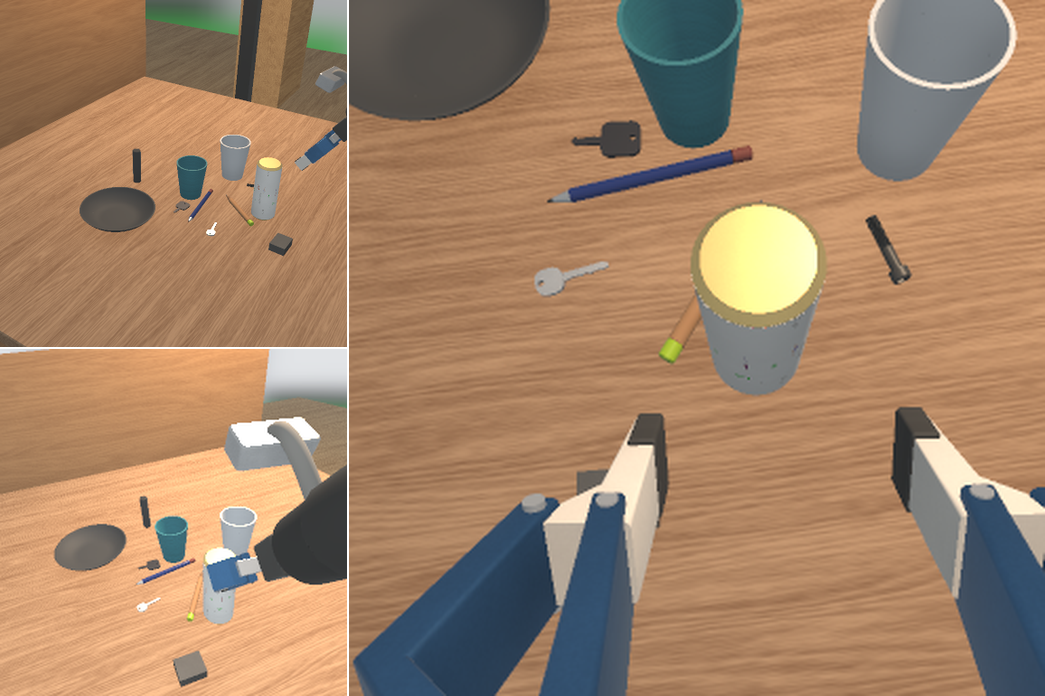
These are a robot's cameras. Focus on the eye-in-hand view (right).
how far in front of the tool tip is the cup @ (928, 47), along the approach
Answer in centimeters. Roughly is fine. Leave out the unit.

24

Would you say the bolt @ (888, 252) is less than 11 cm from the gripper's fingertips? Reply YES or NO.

NO

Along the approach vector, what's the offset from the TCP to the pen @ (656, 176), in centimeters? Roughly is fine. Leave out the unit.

25

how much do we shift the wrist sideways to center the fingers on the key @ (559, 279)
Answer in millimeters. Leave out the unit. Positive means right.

-127

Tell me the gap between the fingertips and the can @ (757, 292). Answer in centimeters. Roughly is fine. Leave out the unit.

7

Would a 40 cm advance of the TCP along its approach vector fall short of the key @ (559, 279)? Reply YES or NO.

NO

